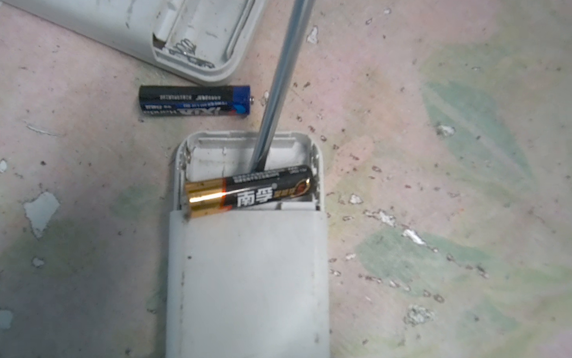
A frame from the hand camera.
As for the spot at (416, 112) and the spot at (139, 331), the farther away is the spot at (416, 112).
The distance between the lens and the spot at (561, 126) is 0.12 metres.
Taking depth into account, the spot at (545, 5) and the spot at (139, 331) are 0.20 metres apart.
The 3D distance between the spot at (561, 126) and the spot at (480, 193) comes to 0.04 metres.
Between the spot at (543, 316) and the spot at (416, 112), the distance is 0.08 metres.
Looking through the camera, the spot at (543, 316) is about 0.11 metres away.
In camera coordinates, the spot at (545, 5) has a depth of 0.13 metres.
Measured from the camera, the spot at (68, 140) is 0.10 metres away.
